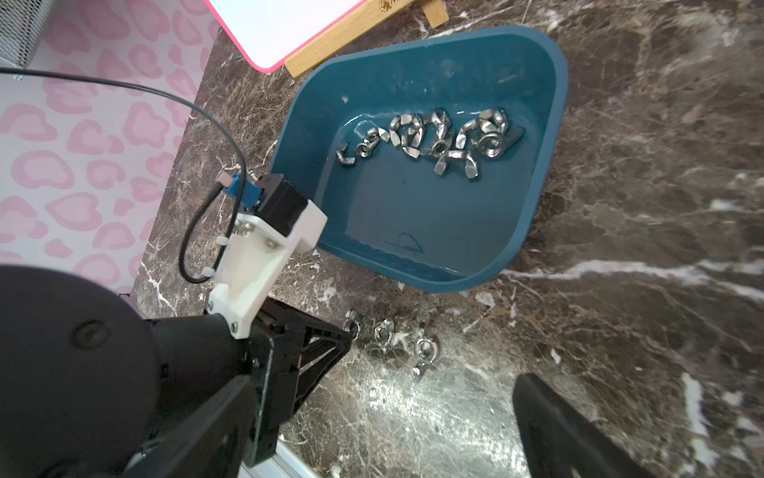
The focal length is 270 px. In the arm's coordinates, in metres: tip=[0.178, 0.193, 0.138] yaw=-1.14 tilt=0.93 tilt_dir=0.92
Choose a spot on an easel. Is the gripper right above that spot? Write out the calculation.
Easel: pixel (359, 28)
Spot straight below the gripper: (472, 364)
Offset right in the image ≈ -0.069 m
Offset up in the image ≈ 0.297 m
Image right, in the arm's axes = (cos(yaw), sin(yaw)) = (cos(-1.14), sin(-1.14)) = (0.418, -0.909)
Image up, in the arm's axes = (-sin(yaw), cos(yaw)) = (0.909, 0.418)
Move = offset right * image right + offset up * image up = -0.069 * (0.418, -0.909) + 0.297 * (0.909, 0.418) = (0.241, 0.187) m
New position = tip + move = (0.178, 0.193) + (0.241, 0.187) = (0.419, 0.380) m
Distance to move = sqrt(0.241^2 + 0.187^2) = 0.305 m
Lined up (within 0.02 m)? 0.305 >= 0.02, so no
